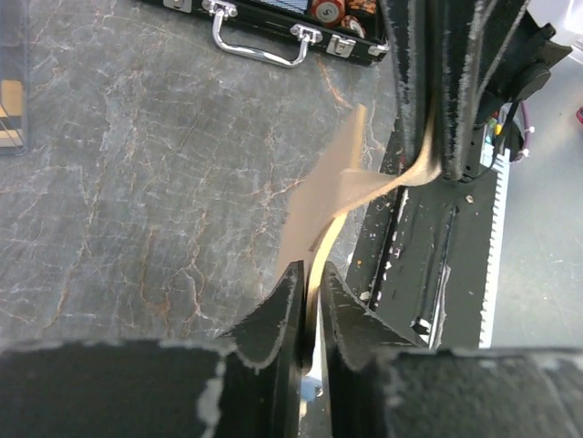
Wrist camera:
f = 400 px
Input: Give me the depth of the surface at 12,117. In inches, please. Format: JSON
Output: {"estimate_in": 12.8}
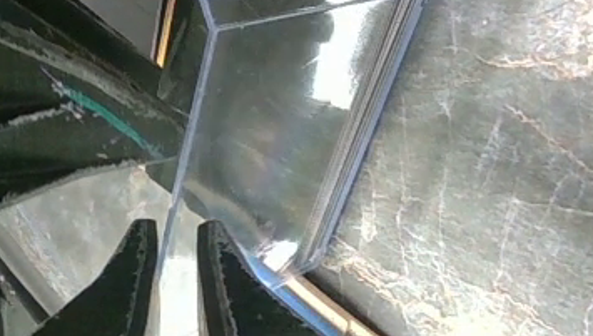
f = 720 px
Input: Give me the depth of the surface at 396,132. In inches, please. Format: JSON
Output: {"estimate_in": 6.9}
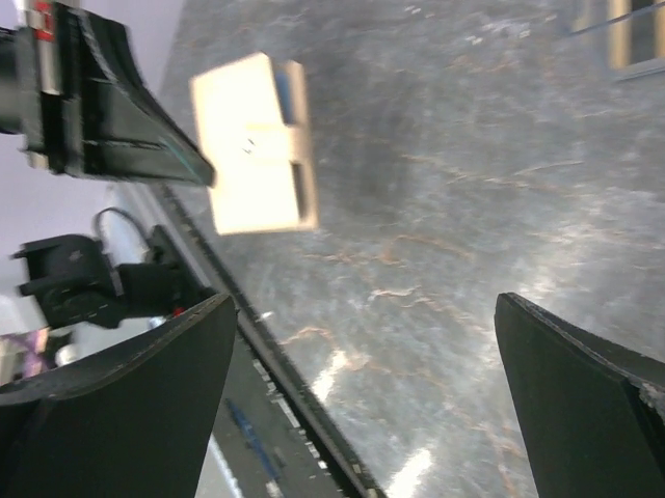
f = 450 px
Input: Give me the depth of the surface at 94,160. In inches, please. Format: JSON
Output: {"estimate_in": 12.0}
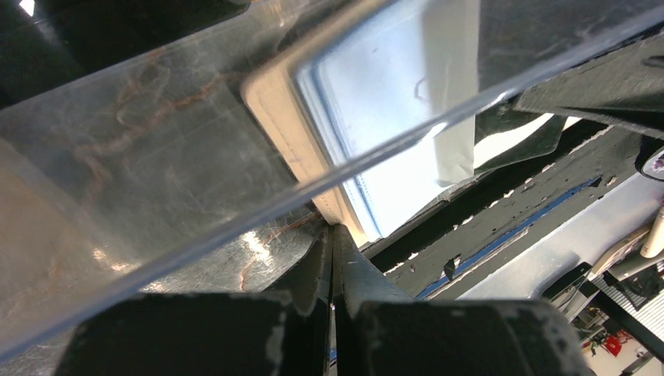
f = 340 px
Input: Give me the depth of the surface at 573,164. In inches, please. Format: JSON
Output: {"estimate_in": 9.4}
